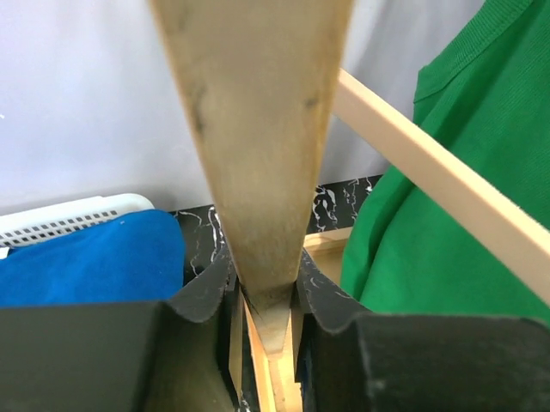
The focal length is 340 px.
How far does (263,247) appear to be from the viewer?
0.080m

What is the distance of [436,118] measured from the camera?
0.232 metres

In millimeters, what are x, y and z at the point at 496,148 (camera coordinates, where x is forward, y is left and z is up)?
(201, -133, 37)

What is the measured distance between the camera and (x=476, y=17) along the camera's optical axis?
0.633 ft

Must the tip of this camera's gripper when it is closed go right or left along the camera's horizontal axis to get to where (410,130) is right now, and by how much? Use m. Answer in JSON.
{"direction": "right", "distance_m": 0.051}

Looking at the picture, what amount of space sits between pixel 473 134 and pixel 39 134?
37.9 centimetres

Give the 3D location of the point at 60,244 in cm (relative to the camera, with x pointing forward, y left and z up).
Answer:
(38.0, 24.7, -4.0)

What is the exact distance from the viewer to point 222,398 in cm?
7.7

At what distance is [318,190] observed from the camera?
21.26 inches

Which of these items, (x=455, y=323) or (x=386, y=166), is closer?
(x=455, y=323)

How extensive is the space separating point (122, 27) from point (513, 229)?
0.934 ft

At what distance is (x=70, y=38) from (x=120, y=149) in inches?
5.39

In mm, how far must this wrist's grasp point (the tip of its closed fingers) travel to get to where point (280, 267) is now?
57

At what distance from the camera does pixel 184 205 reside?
0.511 m

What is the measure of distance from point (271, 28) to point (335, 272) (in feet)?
1.491

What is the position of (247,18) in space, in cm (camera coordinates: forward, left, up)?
(3.5, 0.3, 2.0)

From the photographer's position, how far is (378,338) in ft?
0.123

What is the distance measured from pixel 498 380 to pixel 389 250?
305 mm

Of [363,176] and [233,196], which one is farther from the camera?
[363,176]

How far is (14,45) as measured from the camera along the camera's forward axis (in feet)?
0.819

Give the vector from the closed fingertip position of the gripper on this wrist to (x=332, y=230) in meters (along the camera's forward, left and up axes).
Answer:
(0.326, -0.081, -0.011)

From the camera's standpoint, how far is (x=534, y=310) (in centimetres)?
20.8

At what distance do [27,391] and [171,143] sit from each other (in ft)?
1.240

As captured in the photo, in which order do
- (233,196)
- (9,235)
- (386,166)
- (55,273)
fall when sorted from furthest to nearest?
(386,166)
(9,235)
(55,273)
(233,196)

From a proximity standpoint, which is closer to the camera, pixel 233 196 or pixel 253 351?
pixel 233 196

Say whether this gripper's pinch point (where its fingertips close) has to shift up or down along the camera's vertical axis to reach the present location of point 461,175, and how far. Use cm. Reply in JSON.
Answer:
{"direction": "up", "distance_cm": 3.0}

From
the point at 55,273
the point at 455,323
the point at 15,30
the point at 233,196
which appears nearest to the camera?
the point at 455,323
